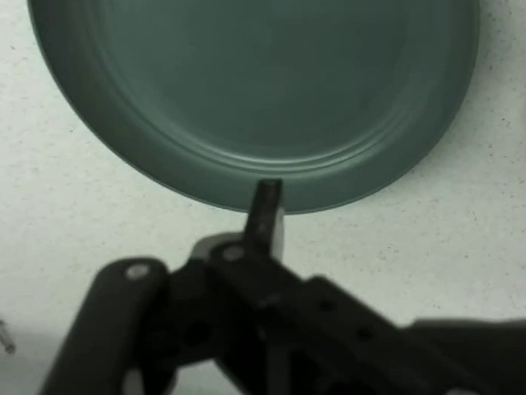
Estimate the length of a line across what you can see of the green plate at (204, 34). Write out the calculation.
True size ≈ 26.3 cm
Opposite edges: (36, 34), (476, 34)
Size in pixels = 476 - 36 = 440 px
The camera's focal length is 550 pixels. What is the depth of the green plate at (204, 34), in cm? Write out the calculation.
Depth = focal length × true size / size in pixels = 550 × 26.3 / 440 = 32.9 cm
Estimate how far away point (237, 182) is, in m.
0.387
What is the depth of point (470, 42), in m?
0.310
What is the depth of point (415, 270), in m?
0.436
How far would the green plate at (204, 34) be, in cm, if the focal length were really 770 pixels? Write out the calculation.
Depth = focal length × true size / size in pixels = 770 × 26.3 / 440 = 46.0 cm
